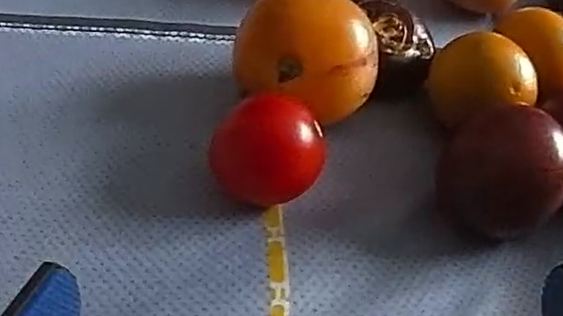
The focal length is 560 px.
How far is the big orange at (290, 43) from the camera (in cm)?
16.5
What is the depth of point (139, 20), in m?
0.203
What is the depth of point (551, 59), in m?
0.193
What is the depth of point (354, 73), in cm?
16.1
